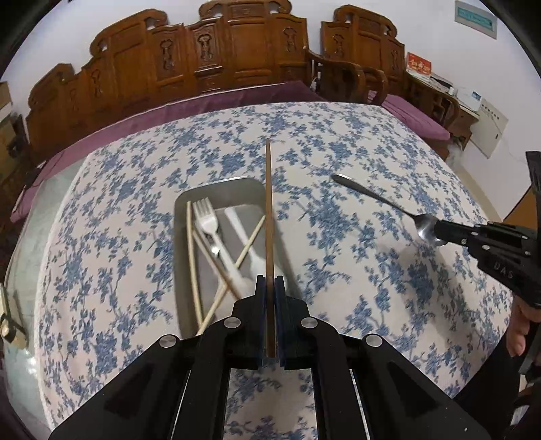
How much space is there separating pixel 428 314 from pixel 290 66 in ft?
4.273

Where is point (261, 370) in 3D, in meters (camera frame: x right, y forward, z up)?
(-0.009, 0.189, -0.152)

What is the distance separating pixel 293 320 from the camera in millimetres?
83

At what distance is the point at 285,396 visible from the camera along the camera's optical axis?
17.1 centimetres

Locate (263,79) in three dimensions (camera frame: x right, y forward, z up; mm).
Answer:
(-37, 968, 864)

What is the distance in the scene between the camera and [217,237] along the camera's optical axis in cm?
26.1

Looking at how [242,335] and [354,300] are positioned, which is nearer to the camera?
[242,335]

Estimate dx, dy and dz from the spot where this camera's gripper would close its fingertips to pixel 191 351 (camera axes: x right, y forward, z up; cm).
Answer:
(-3.1, -6.2, -1.4)

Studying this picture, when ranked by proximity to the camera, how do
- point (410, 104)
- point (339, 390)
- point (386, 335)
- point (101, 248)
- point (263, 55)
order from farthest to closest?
1. point (410, 104)
2. point (263, 55)
3. point (101, 248)
4. point (386, 335)
5. point (339, 390)

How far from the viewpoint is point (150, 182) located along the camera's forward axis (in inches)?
14.07

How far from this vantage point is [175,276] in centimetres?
19.9

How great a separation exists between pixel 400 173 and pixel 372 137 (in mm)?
145

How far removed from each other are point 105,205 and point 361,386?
18.58 inches

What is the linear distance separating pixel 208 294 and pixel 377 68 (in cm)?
163.5

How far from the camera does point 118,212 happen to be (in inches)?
12.39

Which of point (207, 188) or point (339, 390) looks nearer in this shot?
point (339, 390)

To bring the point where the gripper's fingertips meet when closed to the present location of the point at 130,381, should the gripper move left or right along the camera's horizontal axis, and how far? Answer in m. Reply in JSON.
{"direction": "left", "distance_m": 0.045}

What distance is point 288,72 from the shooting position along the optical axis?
0.964m

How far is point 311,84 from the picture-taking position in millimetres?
949

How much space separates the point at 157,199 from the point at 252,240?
0.649 ft

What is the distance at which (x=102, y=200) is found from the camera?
0.336 meters

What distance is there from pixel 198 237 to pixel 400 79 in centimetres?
173.4

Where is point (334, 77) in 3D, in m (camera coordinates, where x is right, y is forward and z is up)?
(0.295, 0.735, 0.704)

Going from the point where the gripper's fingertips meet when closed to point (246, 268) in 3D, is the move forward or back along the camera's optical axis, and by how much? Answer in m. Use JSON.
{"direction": "forward", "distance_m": 0.127}

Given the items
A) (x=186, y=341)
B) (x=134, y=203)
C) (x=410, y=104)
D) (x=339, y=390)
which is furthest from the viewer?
(x=410, y=104)

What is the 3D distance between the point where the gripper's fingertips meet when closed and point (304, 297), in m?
0.123
